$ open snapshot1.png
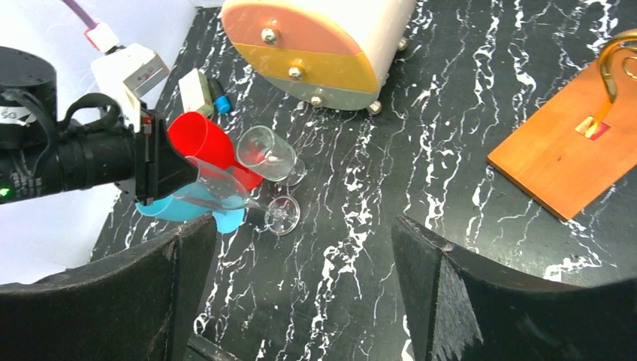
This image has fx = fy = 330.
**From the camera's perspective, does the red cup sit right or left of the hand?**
Left.

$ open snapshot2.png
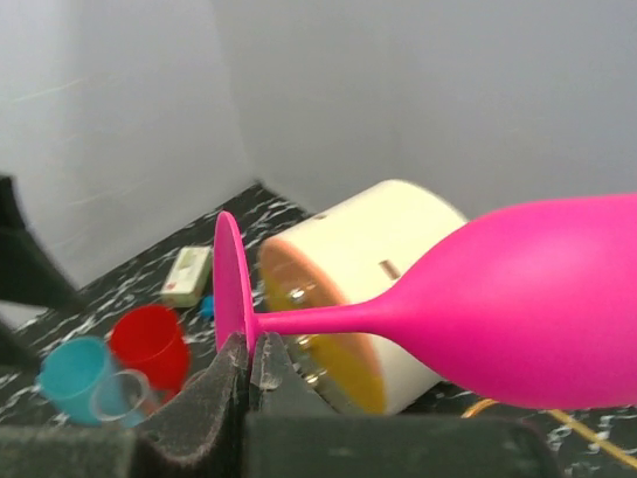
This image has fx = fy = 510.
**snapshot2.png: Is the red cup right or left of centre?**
Left.

